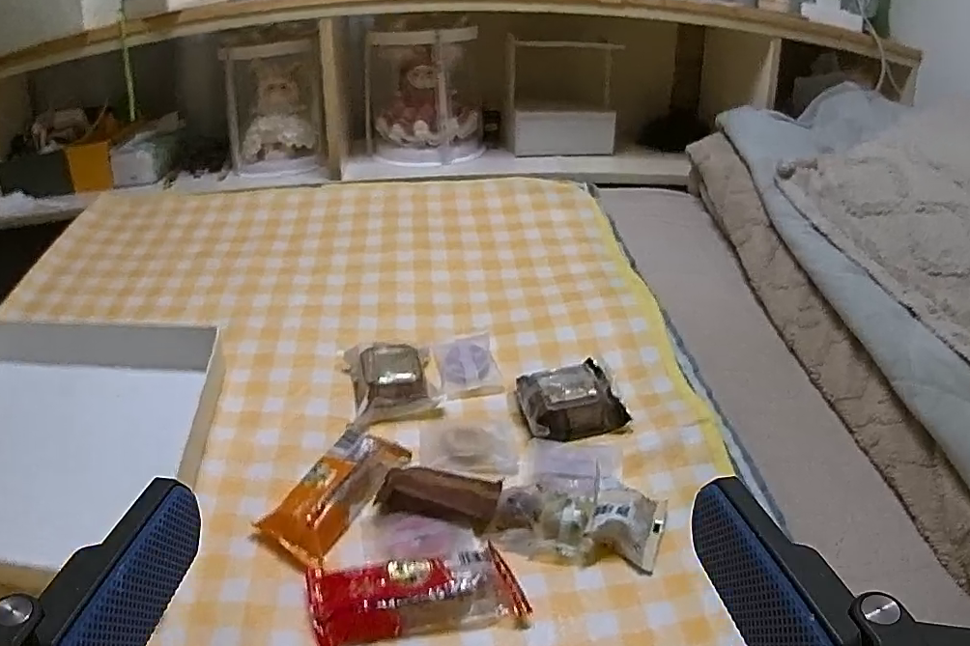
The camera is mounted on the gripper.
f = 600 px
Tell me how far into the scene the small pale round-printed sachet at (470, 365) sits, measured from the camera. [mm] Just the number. 550
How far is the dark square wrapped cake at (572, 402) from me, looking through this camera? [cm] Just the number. 47.5
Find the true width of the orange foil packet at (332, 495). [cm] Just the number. 4.8
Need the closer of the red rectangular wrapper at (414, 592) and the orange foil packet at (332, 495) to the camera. red rectangular wrapper
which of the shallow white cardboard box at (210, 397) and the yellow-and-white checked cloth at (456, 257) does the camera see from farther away yellow-and-white checked cloth
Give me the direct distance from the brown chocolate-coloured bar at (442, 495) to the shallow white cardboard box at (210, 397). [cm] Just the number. 22.1
